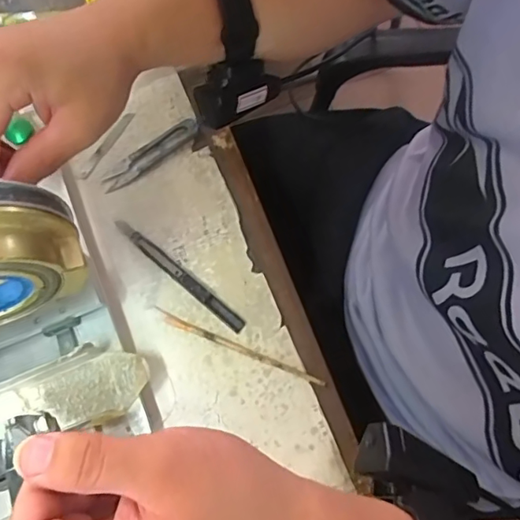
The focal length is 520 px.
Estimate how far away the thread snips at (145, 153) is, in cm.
47.9
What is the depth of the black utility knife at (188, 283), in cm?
44.2
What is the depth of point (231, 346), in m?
0.421
